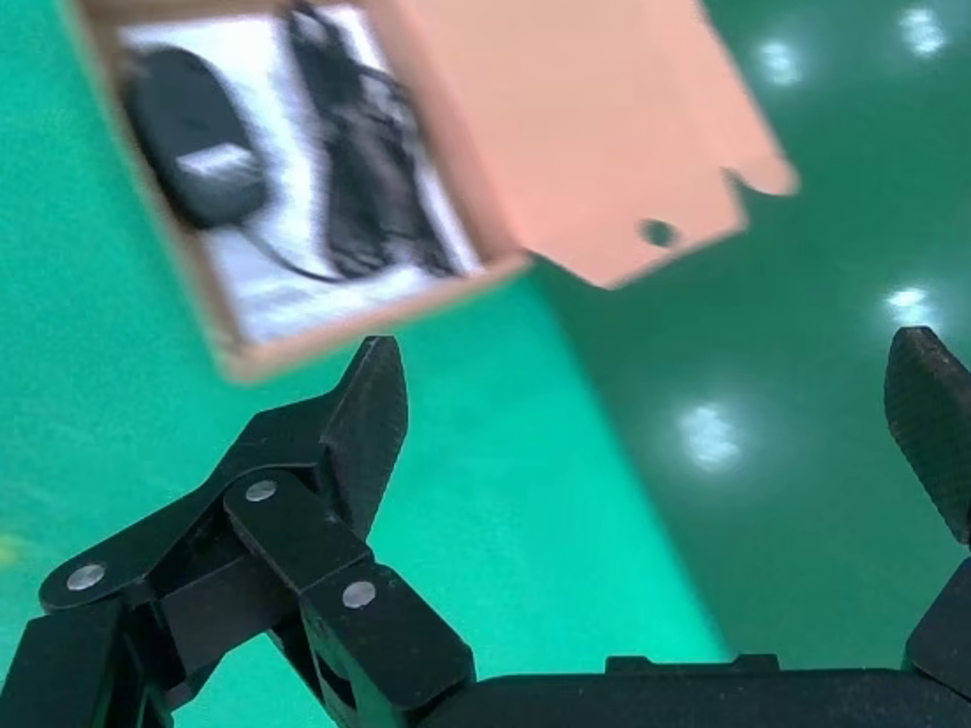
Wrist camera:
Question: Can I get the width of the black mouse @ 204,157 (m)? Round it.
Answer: 0.05

